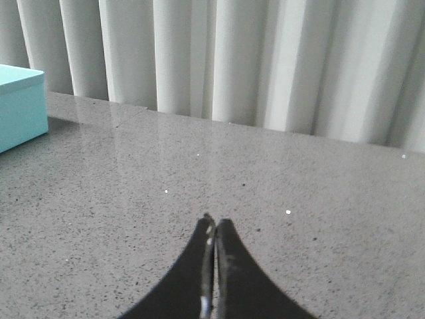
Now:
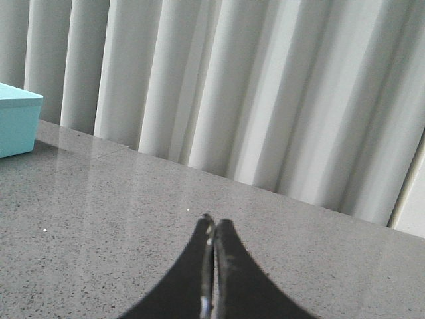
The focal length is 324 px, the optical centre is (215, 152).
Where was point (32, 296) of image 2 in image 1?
[63, 306]
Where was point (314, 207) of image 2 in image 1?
[359, 146]
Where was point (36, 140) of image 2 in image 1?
[51, 118]
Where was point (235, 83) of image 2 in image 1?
[251, 15]
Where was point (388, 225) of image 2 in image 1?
out of view
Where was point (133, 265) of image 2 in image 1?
[165, 251]
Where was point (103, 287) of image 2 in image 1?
[137, 283]
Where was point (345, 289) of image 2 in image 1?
[406, 244]
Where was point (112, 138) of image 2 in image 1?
[129, 101]
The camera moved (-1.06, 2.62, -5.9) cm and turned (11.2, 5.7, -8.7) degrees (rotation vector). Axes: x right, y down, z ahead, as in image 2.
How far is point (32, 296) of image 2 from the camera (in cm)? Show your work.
Match in image 1: (63, 306)
Lens distortion: small
Without the rotation = (63, 306) rotated by (-11.2, -5.7, 8.7) degrees = (-32, 372)
Shift in y = 372 - 296 = 76 px
Pixels from centre = 372 - 152 = 220 px
Depth = (focal length * move down - pixels from centre * move ahead) / shift = (324 * 2.62 - 220 * (-5.9)) / 76 = (848.88 - (-1298)) / 76 = 2146.88 / 76 = 28.2 cm
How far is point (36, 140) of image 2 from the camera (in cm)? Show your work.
Match in image 1: (51, 118)
Lens distortion: small
Without the rotation = (51, 118) rotated by (-11.2, -5.7, 8.7) degrees = (13, 153)
Shift in x = 13 - 36 = -23 px
Pixels from centre = 13 - 215 = -202 px
Depth = (focal length * move right - pixels from centre * move ahead) / shift = (324 * (-1.06) - (-202) * (-5.9)) / (-23) = (-343.44 - 1191.8) / (-23) = -1535.24 / (-23) = 66.7 cm
